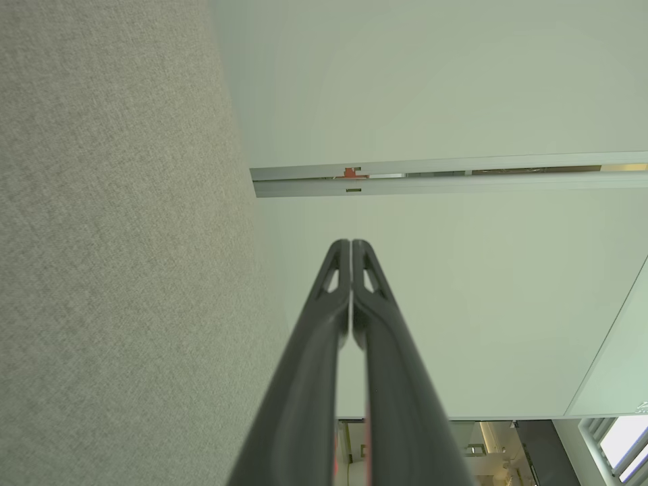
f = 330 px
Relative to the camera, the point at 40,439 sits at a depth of 0.152 m.
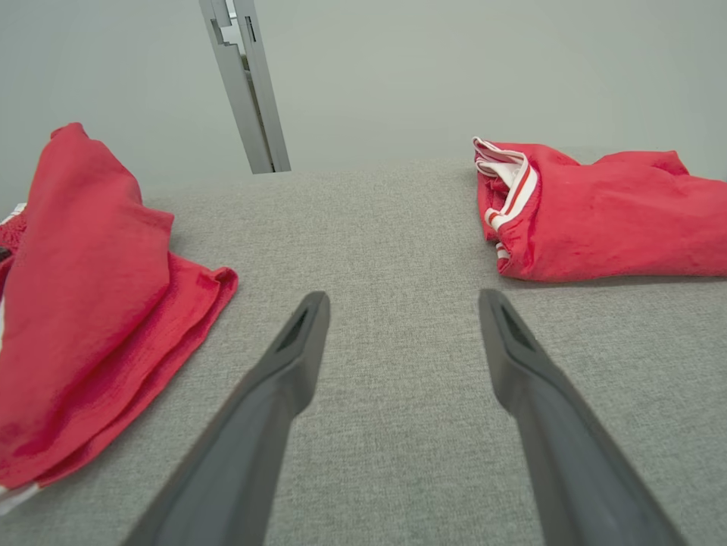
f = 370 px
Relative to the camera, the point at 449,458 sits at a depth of 0.161 m.
